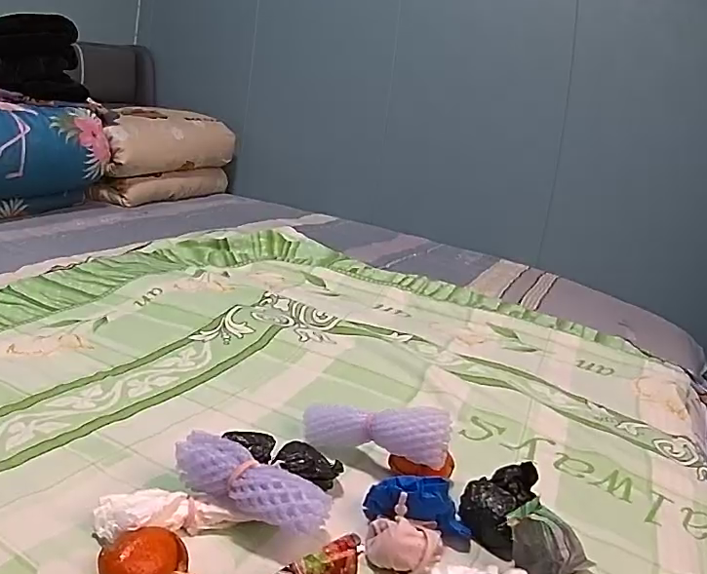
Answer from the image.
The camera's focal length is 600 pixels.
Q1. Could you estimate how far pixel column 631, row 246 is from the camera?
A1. 67.2 in.

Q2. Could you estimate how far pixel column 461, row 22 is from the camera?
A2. 72.8 in.

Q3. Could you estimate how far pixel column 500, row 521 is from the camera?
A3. 18.6 in.

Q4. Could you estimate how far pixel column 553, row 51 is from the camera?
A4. 68.0 in.

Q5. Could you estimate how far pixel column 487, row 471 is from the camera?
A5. 23.4 in.

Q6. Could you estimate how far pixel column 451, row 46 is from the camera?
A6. 74.0 in.

